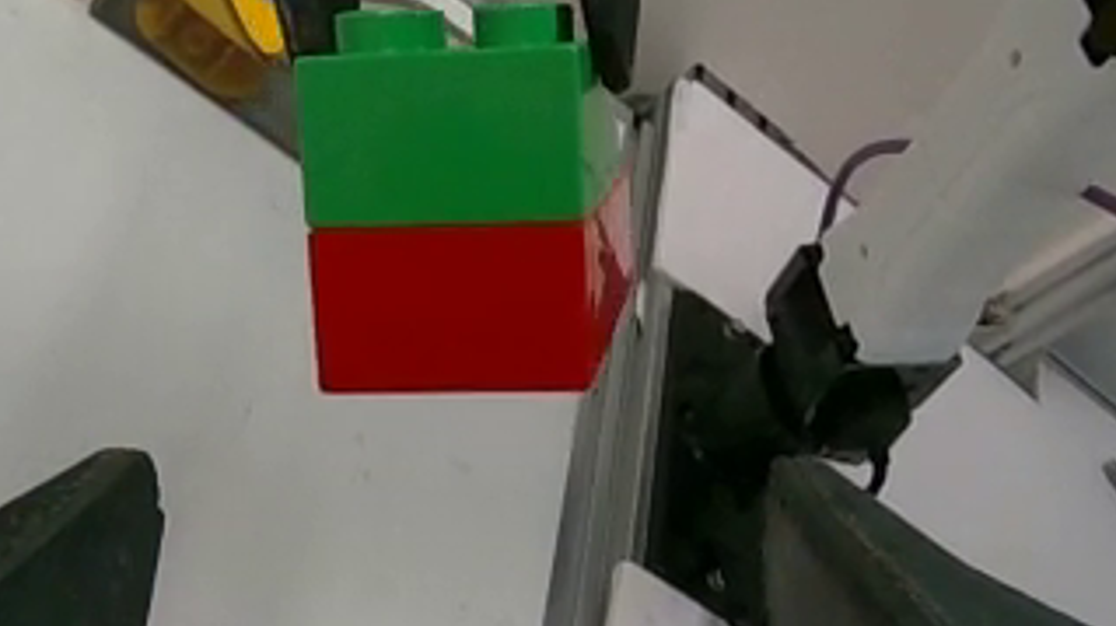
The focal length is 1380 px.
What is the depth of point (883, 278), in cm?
56.9
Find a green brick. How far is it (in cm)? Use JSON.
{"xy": [425, 134], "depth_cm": 15.0}
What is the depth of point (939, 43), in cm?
88.2
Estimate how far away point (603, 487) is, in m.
0.66
